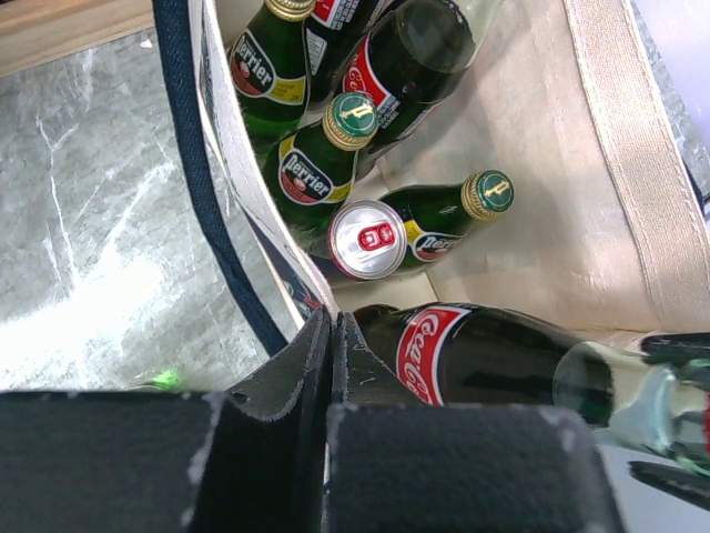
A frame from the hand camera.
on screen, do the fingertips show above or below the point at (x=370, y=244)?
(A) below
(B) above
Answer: (A) below
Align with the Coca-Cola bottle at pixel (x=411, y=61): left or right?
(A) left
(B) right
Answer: (B) right
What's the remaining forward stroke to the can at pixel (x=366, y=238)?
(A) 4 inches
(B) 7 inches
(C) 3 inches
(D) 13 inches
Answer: (A) 4 inches
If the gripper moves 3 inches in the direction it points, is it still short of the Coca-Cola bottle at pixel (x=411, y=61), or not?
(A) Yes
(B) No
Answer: (A) Yes
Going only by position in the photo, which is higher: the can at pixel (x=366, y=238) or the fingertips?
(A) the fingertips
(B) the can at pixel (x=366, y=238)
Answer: (B) the can at pixel (x=366, y=238)
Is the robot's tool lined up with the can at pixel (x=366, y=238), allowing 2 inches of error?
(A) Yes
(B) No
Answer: (B) No
